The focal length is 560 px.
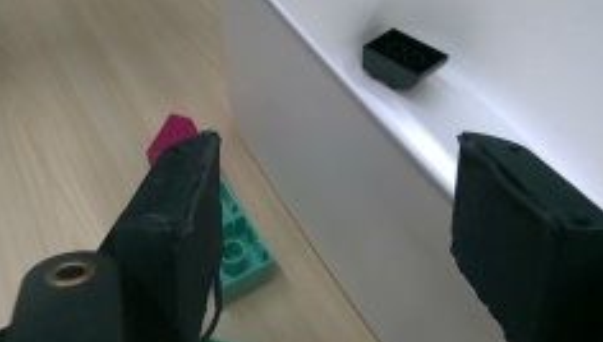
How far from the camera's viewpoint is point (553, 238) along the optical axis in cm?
7.1

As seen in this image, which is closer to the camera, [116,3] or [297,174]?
[297,174]

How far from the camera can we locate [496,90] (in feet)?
1.189

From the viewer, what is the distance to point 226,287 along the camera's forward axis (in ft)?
0.885

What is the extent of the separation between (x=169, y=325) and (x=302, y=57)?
139 mm

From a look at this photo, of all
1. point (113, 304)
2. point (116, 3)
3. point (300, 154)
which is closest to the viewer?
point (113, 304)

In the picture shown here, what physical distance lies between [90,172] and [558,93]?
28.4 cm

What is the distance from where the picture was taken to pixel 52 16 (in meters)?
0.414

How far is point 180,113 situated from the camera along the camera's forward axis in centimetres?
36.1

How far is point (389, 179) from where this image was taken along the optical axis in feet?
0.590

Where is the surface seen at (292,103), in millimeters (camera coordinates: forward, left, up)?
(229, 4, 28)

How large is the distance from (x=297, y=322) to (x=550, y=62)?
210mm

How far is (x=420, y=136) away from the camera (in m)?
0.349

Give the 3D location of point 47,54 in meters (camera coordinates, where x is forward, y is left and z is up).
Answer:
(0.388, 0.182, 0.083)

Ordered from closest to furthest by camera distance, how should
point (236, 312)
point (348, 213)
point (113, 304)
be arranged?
1. point (113, 304)
2. point (348, 213)
3. point (236, 312)

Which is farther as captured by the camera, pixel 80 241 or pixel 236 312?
pixel 80 241

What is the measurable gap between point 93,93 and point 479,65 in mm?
259

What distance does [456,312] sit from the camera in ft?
0.610

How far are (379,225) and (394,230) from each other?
0.011 meters

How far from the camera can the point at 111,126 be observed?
1.155ft

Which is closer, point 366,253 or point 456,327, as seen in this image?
point 456,327

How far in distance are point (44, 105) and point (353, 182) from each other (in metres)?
0.248

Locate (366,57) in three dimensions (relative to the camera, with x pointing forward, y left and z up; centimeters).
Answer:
(36.5, -4.3, 7.6)
